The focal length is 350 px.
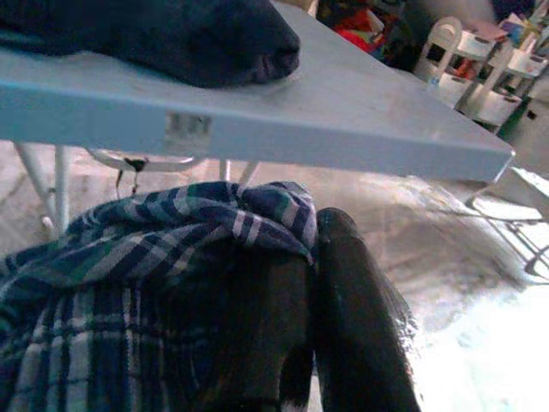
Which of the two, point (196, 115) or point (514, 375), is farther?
point (514, 375)

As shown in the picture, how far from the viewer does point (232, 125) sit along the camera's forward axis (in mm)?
251

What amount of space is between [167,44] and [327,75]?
0.20 metres

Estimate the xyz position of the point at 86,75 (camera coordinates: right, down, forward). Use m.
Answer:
(-0.121, -0.081, 0.223)

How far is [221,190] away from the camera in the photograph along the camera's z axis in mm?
78

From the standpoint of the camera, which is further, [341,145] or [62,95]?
[341,145]

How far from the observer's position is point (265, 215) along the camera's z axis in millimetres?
71

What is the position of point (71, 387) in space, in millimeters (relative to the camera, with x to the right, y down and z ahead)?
(-38, 34, 64)

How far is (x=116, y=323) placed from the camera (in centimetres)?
6.8

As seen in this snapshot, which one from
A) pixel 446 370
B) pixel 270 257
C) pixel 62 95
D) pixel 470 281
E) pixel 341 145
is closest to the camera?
pixel 270 257

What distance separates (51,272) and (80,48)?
9.58 inches

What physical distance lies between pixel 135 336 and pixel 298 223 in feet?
0.13

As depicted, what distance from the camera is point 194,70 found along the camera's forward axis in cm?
26.2

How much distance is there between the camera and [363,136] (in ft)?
0.97

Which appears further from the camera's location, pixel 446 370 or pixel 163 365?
pixel 446 370

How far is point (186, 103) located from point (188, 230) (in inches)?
7.13

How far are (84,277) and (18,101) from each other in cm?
18.3

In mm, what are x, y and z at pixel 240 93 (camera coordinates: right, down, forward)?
(-26, -85, 271)

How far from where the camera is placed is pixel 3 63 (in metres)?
0.21

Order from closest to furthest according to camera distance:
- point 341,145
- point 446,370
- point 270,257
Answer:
point 270,257 → point 341,145 → point 446,370

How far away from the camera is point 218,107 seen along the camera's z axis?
242 mm

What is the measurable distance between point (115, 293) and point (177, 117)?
0.18 metres

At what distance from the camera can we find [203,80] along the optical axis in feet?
0.85
